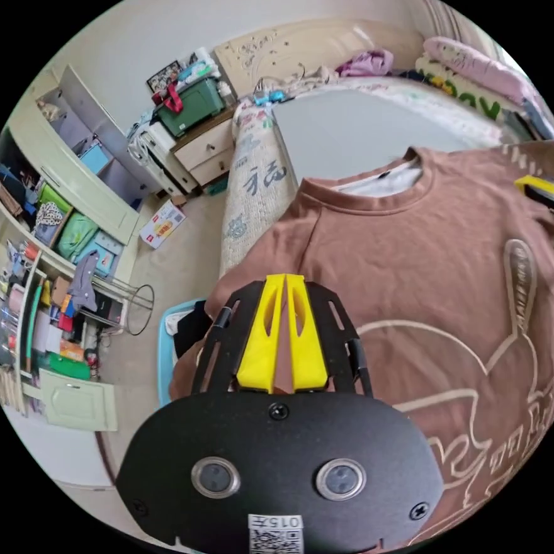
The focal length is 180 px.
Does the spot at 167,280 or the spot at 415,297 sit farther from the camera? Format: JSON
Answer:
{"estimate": "spot at 167,280"}
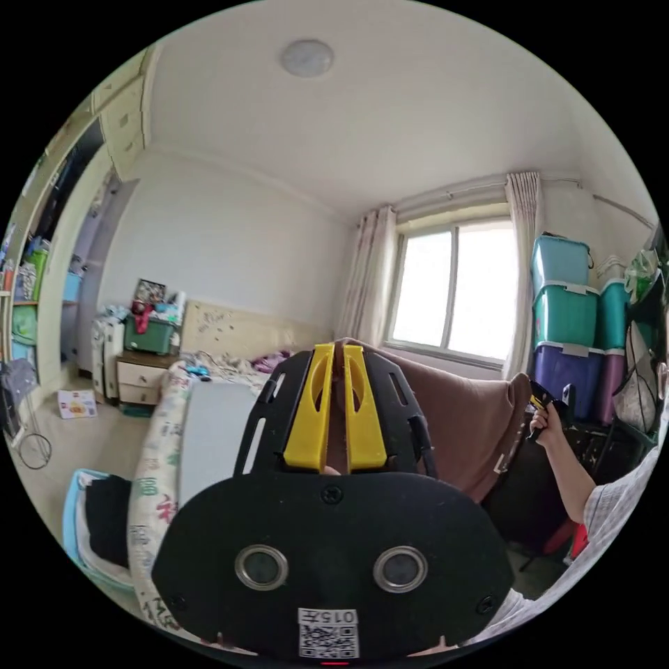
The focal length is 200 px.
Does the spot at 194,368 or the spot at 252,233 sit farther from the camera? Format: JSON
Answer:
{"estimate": "spot at 252,233"}
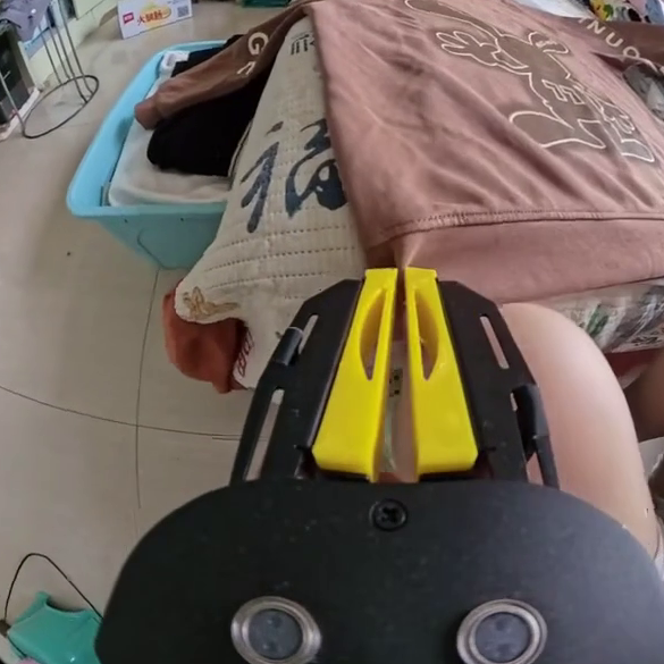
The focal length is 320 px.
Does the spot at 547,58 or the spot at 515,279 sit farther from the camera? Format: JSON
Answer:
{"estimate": "spot at 547,58"}
